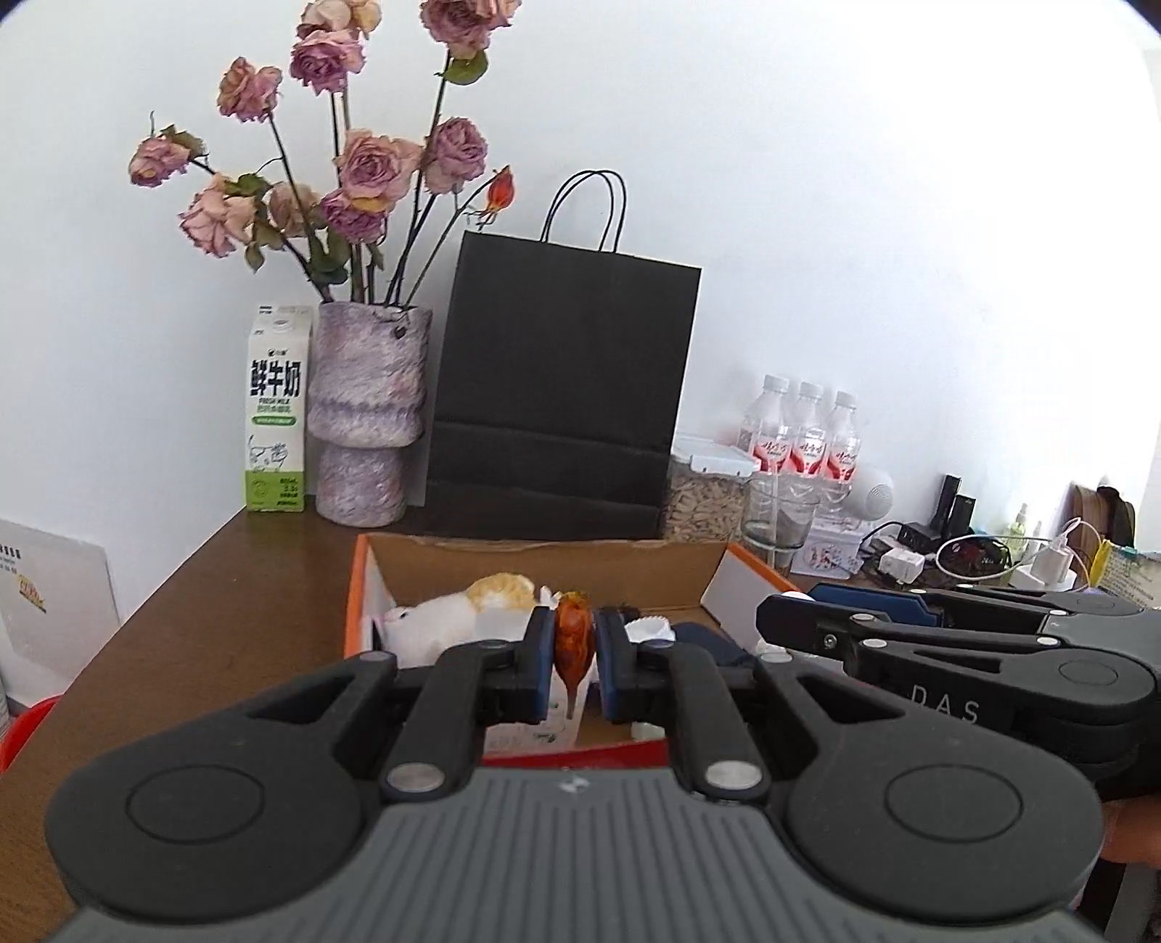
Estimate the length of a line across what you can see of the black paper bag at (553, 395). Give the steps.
True size: about 25.1 cm
Edge pixels: (439, 378), (675, 415)
Size in pixels = sqrt((675 - 439)^2 + (415 - 378)^2) = 239 px
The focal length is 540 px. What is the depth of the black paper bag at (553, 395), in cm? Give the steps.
Distance from the camera = focal length * true size / size in pixels = 540 * 25.1 / 239 = 56.7 cm
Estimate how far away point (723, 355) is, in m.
0.679
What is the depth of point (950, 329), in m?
0.710
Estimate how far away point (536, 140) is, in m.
0.565
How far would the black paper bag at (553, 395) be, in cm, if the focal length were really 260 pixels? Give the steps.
Distance from the camera = focal length * true size / size in pixels = 260 * 25.1 / 239 = 27.3 cm
